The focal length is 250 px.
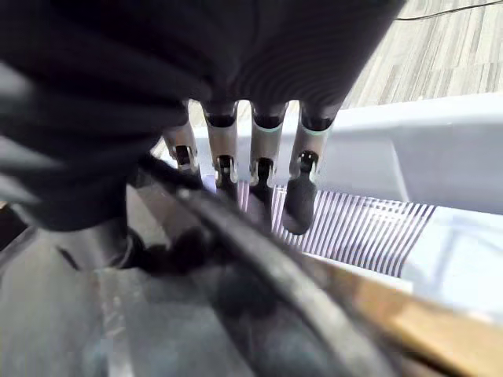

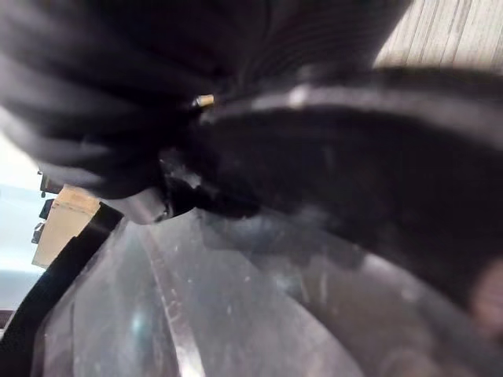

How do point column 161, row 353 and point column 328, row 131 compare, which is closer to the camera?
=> point column 328, row 131
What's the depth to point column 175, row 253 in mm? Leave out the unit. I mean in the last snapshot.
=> 109
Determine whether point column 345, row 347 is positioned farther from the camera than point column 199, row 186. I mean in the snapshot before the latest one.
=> no
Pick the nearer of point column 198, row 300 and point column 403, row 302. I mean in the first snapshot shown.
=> point column 403, row 302
